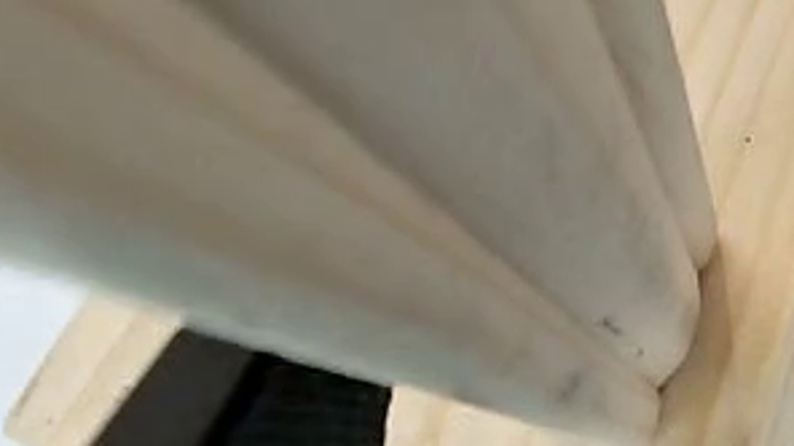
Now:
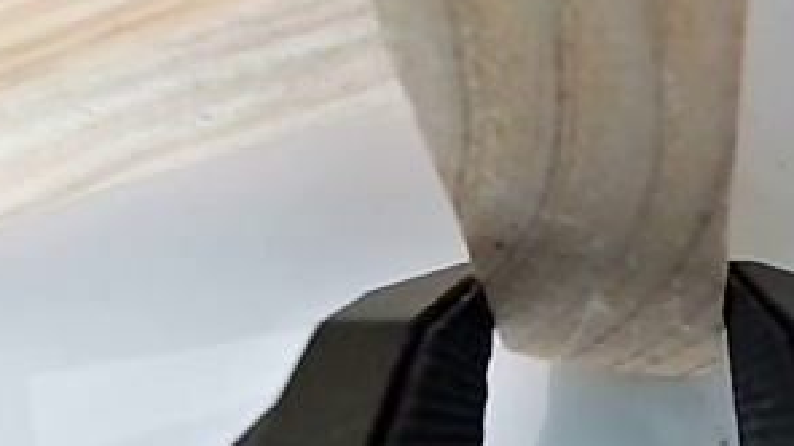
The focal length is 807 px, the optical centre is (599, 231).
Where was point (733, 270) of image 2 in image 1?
on the gripper
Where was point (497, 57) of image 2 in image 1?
moved
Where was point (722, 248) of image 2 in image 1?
moved
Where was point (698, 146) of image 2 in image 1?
moved
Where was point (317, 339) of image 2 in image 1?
on the gripper
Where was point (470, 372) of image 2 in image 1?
on the gripper
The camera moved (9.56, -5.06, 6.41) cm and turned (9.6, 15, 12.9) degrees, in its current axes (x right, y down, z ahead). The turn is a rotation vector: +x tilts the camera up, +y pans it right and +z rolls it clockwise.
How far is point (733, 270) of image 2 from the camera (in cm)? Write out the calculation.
Same point in image 1: it moves with the camera, so can't triangulate
Depth ≈ 8.9 cm
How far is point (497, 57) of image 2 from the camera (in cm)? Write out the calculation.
Same point in image 1: it moved, so can't triangulate
Depth ≈ 7.1 cm
